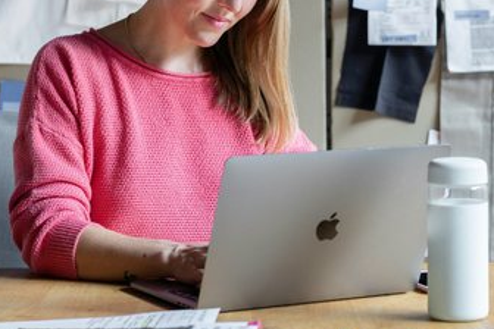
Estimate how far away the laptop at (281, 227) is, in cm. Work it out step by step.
Endpoints: (149, 292), (419, 274)
True size ≈ 32.7 cm
Size in the image = √((419 - 149)² + (292 - 274)²) = 271 px
Focal length ≈ 1080 px
Distance = focal length · true size / size in the image = 1080 · 32.7 / 271 = 130.3 cm
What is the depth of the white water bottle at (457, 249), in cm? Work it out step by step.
Endpoints: (458, 157), (457, 322)
True size ≈ 19.1 cm
Size in the image = √((458 - 457)² + (322 - 157)²) = 165 px
Distance = focal length · true size / size in the image = 1080 · 19.1 / 165 = 125.0 cm
